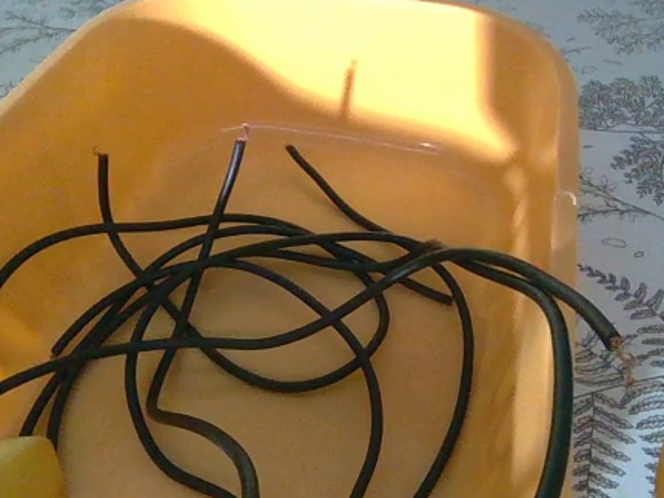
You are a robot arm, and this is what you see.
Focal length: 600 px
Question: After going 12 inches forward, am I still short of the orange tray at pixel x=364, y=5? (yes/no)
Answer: No

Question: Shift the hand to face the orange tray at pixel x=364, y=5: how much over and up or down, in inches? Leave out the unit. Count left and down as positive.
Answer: -0.2, -2.2

